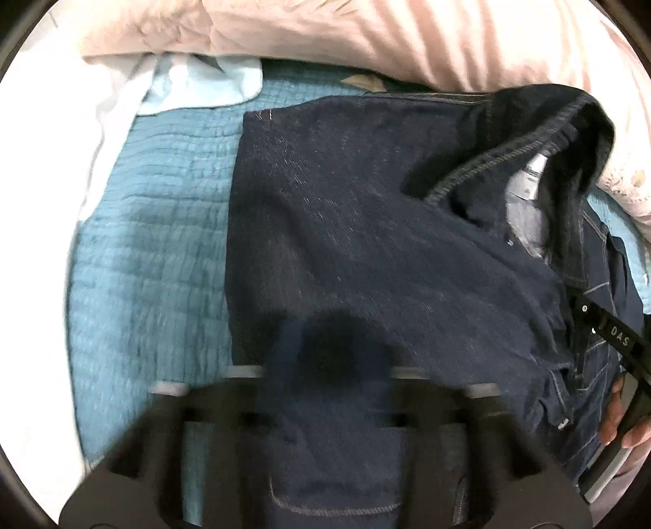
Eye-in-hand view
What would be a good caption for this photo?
A dark denim garment lies partly folded on a blue quilt, seen from above a gripper.

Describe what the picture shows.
A dark blue denim garment with pale stitching lies on a textured blue quilt beside white and pink bedding, with black gripper jaws at the bottom and a hand holding a black device at the right.

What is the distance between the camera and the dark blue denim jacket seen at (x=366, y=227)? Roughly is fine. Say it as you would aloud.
Thirteen centimetres

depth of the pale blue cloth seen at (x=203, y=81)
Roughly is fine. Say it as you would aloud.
Fifteen centimetres

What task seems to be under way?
Folding a denim garment.

